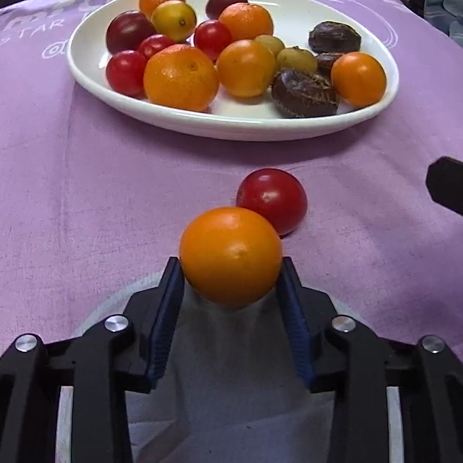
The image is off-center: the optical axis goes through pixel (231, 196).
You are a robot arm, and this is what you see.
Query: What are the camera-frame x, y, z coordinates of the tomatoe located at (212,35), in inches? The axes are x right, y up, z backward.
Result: (-0.5, 4.3, -7.8)
